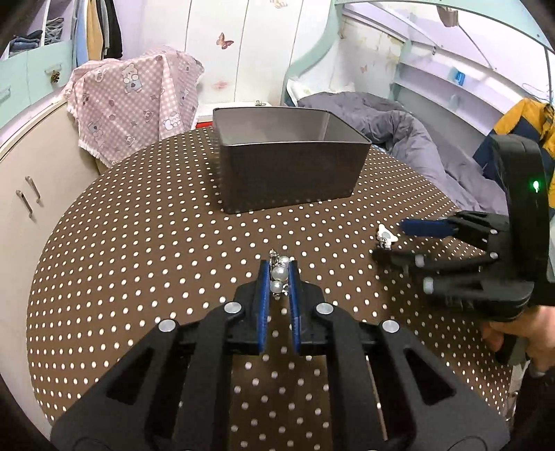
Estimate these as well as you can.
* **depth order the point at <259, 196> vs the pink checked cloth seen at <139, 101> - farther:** The pink checked cloth seen at <139, 101>
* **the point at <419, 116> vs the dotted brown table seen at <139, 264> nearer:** The dotted brown table seen at <139, 264>
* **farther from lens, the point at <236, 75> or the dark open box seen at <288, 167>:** The point at <236, 75>
